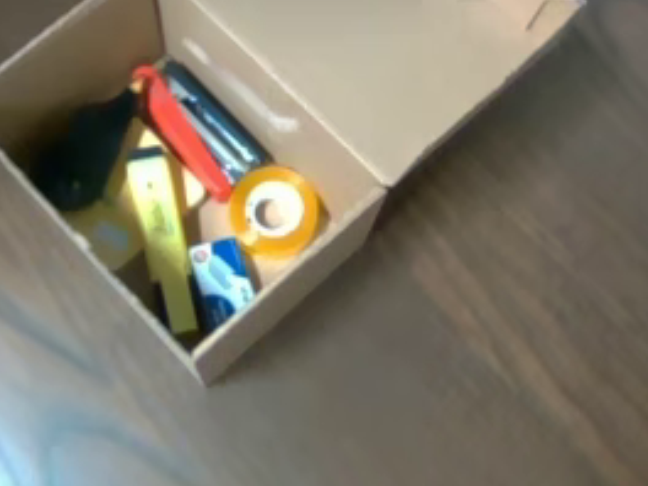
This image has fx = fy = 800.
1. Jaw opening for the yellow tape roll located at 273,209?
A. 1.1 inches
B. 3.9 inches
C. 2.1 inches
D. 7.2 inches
C
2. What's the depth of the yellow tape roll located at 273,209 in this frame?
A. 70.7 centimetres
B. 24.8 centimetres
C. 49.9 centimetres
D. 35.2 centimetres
C
